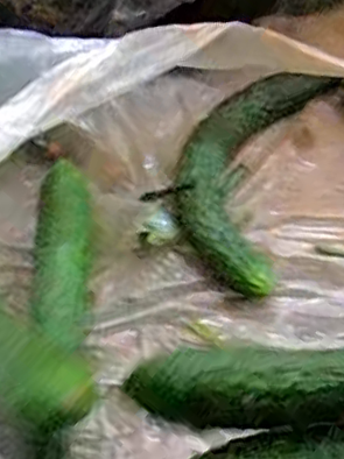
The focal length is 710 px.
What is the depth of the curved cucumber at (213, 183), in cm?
51.9
